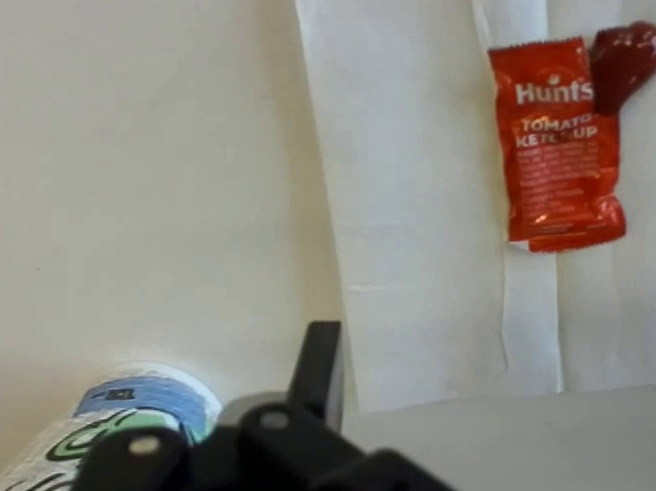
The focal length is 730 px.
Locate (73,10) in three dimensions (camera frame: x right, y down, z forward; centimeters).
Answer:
(-7.6, -7.1, 23.0)

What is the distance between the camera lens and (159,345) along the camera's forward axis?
0.282 m

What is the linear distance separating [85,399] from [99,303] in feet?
0.114

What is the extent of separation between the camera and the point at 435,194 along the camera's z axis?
0.783 ft

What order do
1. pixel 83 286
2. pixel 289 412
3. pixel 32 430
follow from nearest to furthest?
pixel 289 412
pixel 83 286
pixel 32 430

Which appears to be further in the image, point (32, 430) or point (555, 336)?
point (32, 430)

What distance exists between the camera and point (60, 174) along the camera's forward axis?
25.6cm

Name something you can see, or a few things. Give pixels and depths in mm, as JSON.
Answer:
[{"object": "orange-red sachet", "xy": [558, 176], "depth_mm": 226}, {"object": "white napkin", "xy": [409, 189], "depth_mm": 239}]

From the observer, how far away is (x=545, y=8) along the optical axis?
0.208 meters

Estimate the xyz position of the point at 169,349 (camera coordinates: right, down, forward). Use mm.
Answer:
(-59, 39, 282)

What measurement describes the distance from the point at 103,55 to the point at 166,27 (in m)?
0.023

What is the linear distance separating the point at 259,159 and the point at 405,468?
0.531ft

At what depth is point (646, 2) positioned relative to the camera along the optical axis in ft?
0.664

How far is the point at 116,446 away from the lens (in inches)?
4.33

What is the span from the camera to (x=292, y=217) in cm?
25.0

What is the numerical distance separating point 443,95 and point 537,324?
91mm

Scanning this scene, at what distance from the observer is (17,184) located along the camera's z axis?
0.259 meters

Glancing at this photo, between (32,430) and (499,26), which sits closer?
(499,26)
